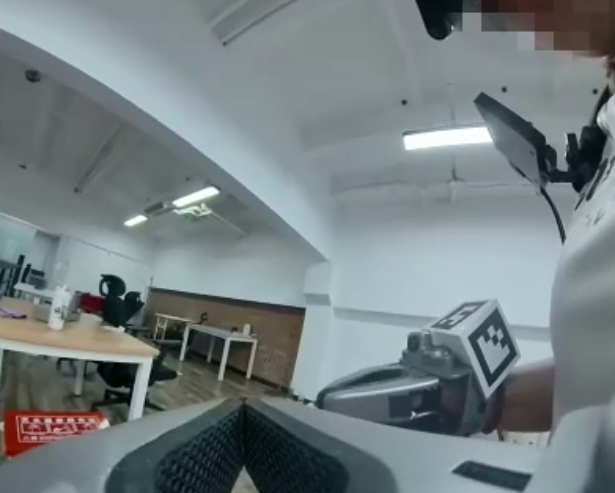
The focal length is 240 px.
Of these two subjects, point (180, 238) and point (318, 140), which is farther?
point (180, 238)

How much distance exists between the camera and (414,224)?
11.472ft

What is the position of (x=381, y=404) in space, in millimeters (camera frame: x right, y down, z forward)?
(68, 126, 176)

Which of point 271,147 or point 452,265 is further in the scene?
point 452,265

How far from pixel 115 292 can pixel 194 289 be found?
3812 mm

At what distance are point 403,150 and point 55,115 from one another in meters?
5.265

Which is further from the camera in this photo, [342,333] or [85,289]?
[85,289]

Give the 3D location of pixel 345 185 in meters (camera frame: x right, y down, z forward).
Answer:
(0.604, -0.960, 3.850)

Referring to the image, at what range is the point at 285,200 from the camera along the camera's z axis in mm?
2675

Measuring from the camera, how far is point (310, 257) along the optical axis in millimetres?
3644

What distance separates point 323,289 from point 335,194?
4.919ft

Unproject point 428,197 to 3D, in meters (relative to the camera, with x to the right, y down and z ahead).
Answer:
(1.765, -0.717, 3.490)

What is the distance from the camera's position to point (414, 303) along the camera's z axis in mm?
3097

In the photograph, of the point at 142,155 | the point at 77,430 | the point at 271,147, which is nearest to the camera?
the point at 77,430

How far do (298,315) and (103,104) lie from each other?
3.692 metres

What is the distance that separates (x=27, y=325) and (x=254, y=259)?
4.038m

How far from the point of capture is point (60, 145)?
9.591ft

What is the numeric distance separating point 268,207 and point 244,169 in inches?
18.00

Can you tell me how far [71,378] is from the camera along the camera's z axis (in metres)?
1.363

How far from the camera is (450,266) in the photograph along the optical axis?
3.093m

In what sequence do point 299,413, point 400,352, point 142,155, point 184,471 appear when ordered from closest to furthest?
point 184,471 → point 299,413 → point 400,352 → point 142,155

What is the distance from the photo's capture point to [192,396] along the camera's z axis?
7.258ft

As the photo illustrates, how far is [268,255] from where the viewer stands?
447.4cm
